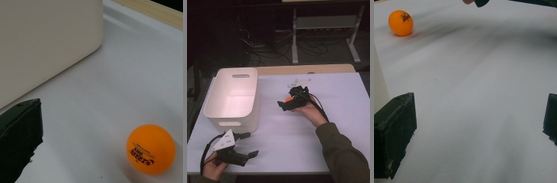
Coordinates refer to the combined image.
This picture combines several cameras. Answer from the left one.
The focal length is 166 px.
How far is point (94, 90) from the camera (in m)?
0.21
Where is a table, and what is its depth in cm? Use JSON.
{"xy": [157, 76], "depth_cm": 21.6}
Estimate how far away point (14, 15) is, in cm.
13.3
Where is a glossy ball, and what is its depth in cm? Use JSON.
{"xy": [150, 149], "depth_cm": 12.2}
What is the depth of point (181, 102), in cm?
18.9
